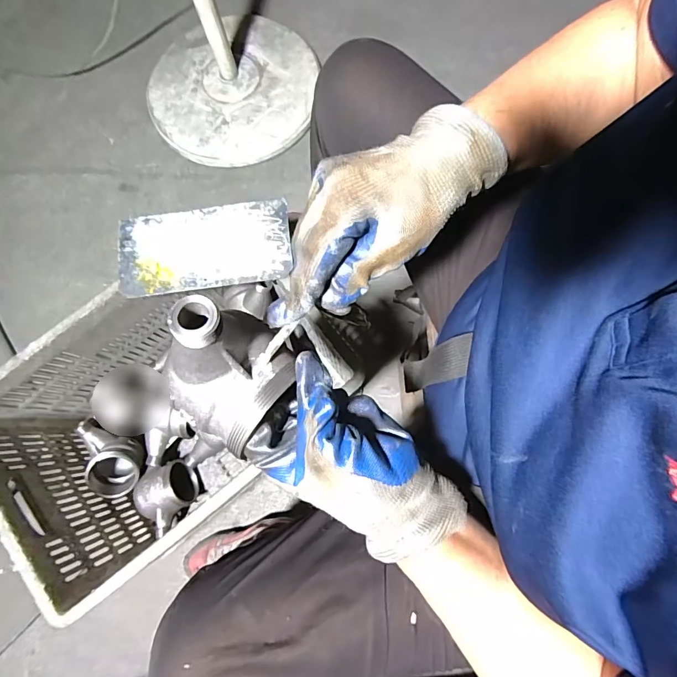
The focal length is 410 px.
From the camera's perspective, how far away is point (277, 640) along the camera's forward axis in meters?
0.31

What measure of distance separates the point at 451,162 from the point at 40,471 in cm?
68.5

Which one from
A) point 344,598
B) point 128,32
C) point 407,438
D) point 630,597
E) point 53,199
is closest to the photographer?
point 630,597

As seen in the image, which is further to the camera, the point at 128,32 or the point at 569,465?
the point at 128,32

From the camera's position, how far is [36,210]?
2.843ft

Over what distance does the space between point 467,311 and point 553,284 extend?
0.14 metres

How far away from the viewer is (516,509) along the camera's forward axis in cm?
21.1

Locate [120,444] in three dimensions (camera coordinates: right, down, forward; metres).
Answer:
(-0.365, 0.179, 0.691)

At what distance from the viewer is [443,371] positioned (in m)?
0.34

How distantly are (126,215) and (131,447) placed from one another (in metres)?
0.49

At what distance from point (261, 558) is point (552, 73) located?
1.371 feet

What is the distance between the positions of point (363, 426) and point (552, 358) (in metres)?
0.12

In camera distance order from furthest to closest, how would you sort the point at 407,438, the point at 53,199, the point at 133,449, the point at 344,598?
the point at 53,199
the point at 133,449
the point at 344,598
the point at 407,438

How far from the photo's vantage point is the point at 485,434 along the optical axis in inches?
10.67

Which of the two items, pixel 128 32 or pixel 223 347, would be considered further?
pixel 128 32

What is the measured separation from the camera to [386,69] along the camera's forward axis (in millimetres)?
404

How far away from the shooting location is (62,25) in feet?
3.11

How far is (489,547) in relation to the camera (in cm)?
26.1

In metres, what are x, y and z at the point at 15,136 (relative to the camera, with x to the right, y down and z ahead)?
(-0.713, -0.445, 0.910)

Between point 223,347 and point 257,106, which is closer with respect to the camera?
point 223,347

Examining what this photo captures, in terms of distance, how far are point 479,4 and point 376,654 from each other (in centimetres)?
130.7

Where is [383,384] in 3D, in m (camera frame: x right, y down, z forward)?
(0.087, 0.089, 0.792)

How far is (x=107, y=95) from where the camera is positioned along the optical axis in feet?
3.10
